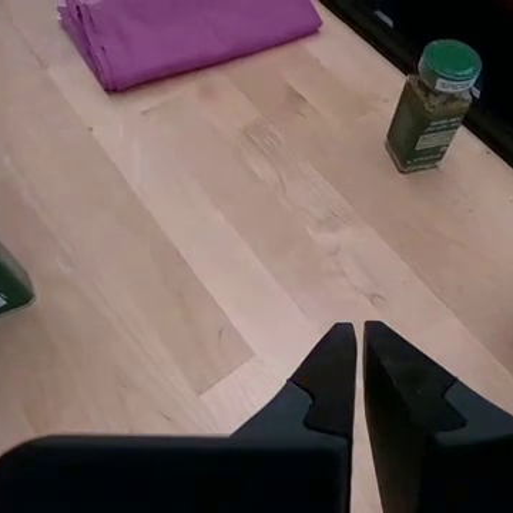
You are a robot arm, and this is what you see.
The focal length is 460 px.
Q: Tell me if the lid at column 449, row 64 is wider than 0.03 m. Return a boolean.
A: True
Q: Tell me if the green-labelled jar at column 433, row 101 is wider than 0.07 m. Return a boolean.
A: False
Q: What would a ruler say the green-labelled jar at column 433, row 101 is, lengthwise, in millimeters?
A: Approx. 114 mm.
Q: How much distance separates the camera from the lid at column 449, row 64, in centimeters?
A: Approx. 33.4 cm.
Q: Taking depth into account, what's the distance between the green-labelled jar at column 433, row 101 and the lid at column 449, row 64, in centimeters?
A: Approx. 2.8 cm.
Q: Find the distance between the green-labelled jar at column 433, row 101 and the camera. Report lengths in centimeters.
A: Approx. 35.1 cm.
